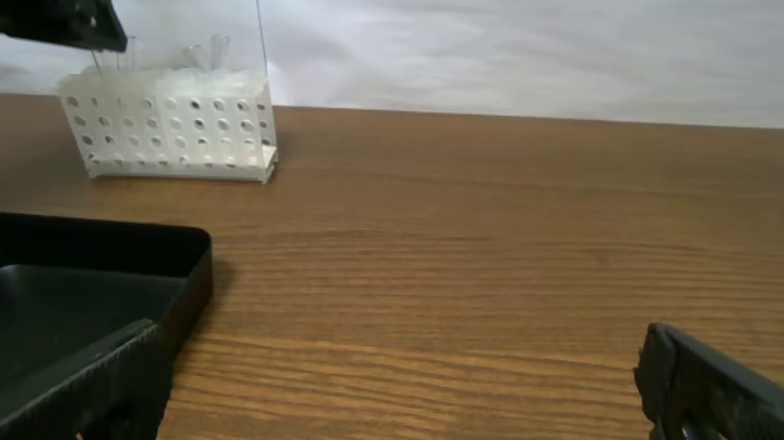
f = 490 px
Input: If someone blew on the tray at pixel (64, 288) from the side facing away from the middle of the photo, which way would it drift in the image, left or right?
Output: right
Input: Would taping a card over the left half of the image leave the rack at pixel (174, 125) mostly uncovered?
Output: no
